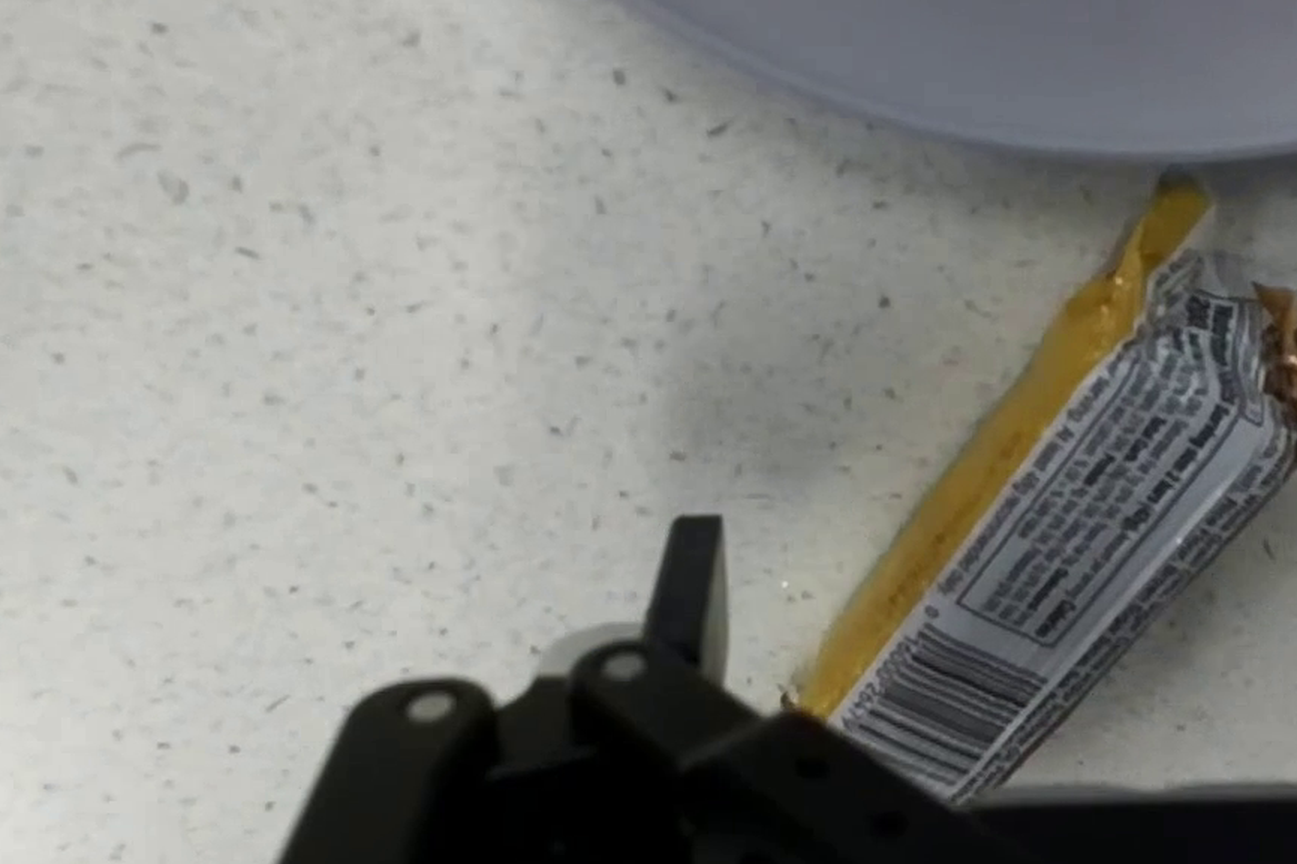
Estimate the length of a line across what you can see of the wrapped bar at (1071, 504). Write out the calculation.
True span: about 4.1 cm
Edges: (975, 430), (1180, 589)
Span in pixels = sqrt((1180 - 975)^2 + (589 - 430)^2) = 259 px
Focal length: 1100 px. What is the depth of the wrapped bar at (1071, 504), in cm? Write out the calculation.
Distance = focal length * true span / span in pixels = 1100 * 4.1 / 259 = 17.4 cm
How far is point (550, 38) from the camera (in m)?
0.153
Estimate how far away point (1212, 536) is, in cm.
17.0
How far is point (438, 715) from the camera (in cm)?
10.7
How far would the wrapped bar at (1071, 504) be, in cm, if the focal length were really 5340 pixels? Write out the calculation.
Distance = focal length * true span / span in pixels = 5340 * 4.1 / 259 = 84.5 cm
